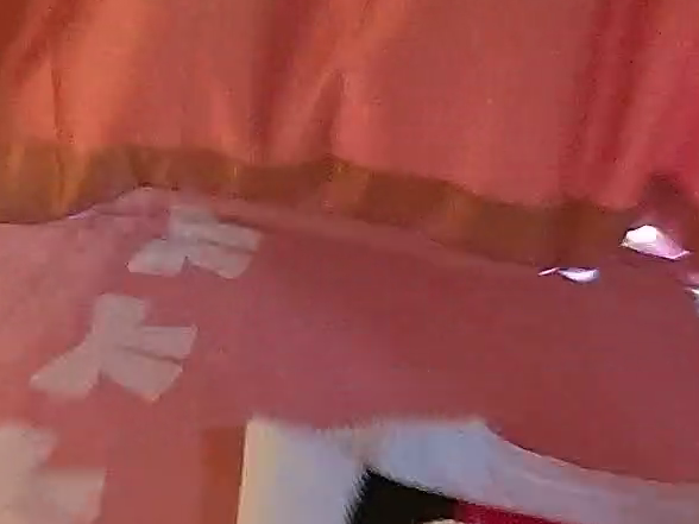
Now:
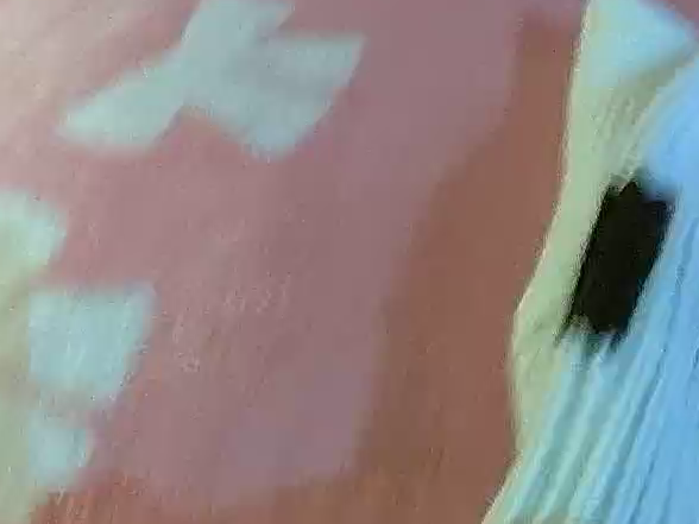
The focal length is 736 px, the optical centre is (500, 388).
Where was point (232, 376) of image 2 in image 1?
out of view
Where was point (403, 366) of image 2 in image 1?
out of view
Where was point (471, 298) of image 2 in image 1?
out of view
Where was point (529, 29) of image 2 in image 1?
[221, 440]
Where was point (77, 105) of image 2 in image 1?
out of view
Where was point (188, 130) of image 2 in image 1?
out of view
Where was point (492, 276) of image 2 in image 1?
out of view
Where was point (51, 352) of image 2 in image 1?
out of view
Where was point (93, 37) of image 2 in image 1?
out of view
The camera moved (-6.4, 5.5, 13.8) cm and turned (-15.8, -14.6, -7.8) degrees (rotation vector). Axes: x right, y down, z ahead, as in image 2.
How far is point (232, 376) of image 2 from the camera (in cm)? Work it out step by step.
Same point in image 1: out of view, so can't triangulate
Estimated depth ≈ 18.5 cm
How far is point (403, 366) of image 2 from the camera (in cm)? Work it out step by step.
Same point in image 1: out of view, so can't triangulate
Estimated depth ≈ 19.6 cm
